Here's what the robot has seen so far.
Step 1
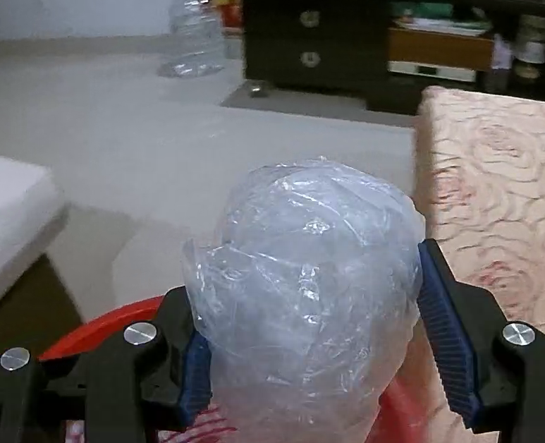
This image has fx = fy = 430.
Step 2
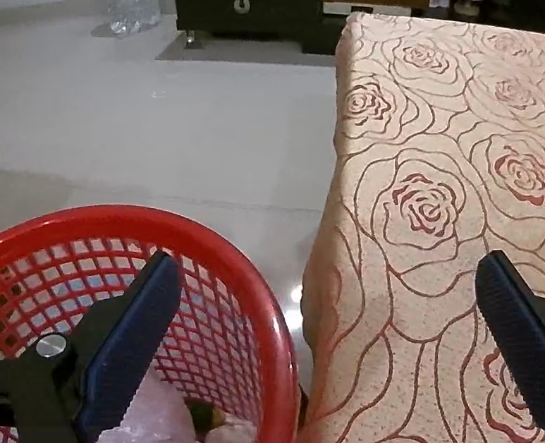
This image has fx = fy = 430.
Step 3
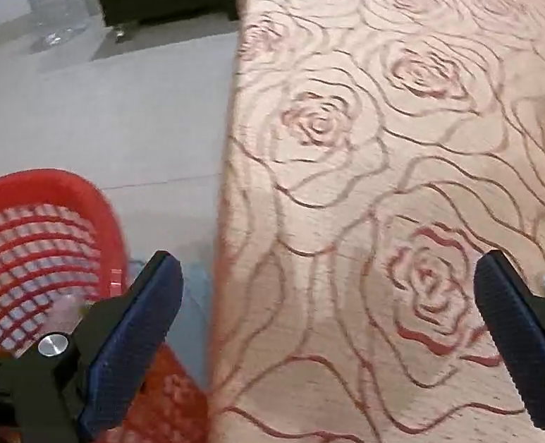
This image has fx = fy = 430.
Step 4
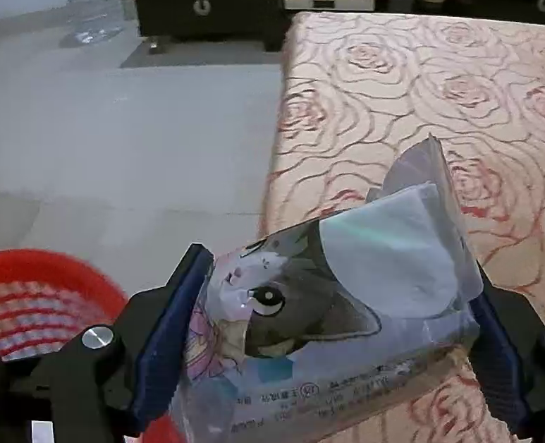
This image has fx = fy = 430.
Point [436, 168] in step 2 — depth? I'd say 33 centimeters.
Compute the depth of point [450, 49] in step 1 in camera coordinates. Around 125 centimeters.
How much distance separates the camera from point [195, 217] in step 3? Point [195, 217] in step 3 sits about 83 centimeters away.
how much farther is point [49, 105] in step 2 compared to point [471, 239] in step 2 Around 99 centimeters deeper.
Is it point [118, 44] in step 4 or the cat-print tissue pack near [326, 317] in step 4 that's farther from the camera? It's point [118, 44] in step 4.
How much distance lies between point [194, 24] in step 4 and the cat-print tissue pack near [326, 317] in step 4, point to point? Roughly 143 centimeters.
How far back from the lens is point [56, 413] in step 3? Approximately 6 centimeters.
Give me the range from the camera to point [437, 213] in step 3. Close to 22 centimeters.
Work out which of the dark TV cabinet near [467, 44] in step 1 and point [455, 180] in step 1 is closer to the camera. It looks like point [455, 180] in step 1 is nearer.
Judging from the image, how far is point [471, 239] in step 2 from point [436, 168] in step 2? Roughly 8 centimeters.
